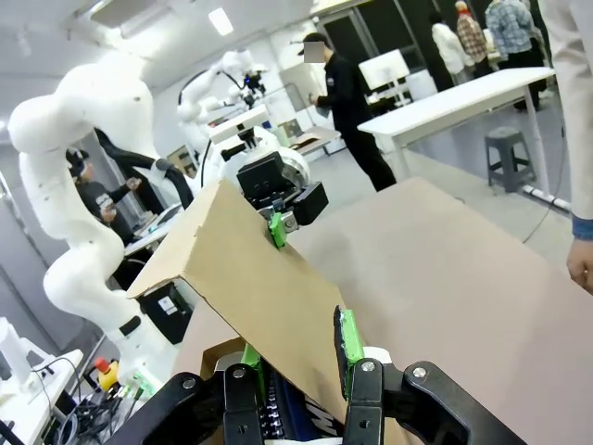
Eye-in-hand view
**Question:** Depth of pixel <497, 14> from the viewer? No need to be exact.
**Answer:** 3.1 m or so.

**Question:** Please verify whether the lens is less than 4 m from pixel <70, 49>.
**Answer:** yes

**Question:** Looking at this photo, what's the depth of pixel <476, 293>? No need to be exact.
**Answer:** Roughly 0.4 m.

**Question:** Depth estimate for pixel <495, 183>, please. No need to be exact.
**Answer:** Somewhere near 2.4 m.

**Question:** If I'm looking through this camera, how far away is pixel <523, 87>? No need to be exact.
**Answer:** It's 1.4 m away.

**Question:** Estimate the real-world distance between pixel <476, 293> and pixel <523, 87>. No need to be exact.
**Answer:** Estimated: 1.7 m.

